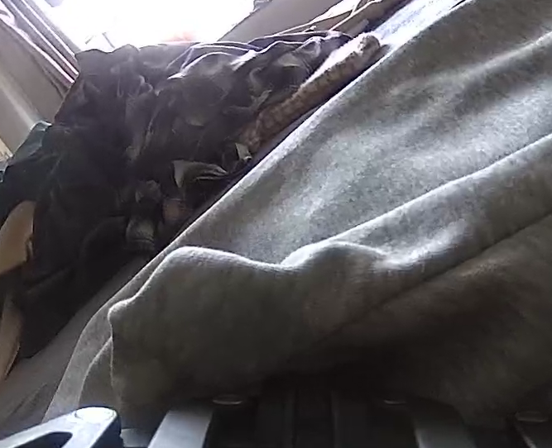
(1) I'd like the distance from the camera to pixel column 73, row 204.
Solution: 655 millimeters
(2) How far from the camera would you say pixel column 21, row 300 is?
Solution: 689 millimeters
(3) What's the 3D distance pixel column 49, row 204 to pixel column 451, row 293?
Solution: 637 millimeters
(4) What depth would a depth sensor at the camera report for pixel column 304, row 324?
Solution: 104 millimeters
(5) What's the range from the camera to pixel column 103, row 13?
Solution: 2697 millimeters
